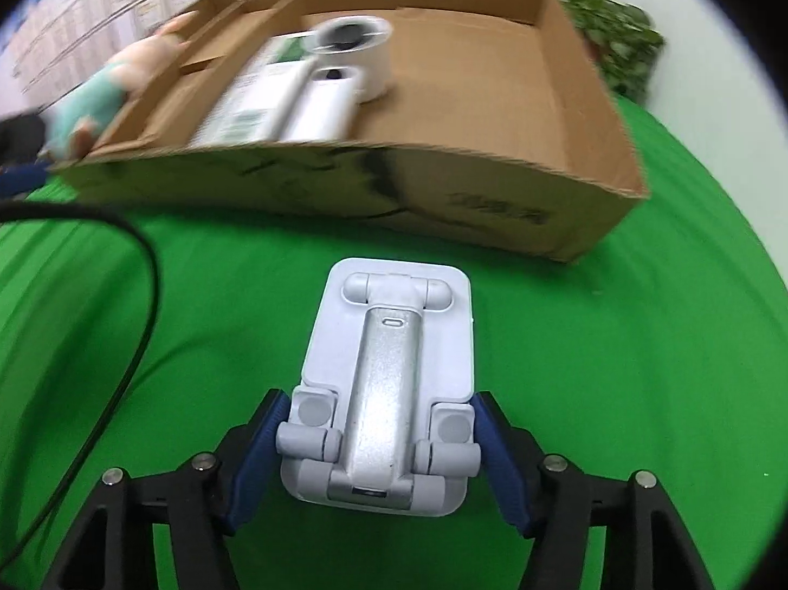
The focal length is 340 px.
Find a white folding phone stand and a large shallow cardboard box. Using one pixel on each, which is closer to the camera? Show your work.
White folding phone stand: pixel (376, 432), depth: about 10.3 cm
Large shallow cardboard box: pixel (497, 141), depth: about 20.1 cm
Depths: 10.3 < 20.1
Closer: white folding phone stand
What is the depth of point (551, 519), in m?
0.056
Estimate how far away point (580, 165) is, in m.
0.173
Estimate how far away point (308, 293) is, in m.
0.162
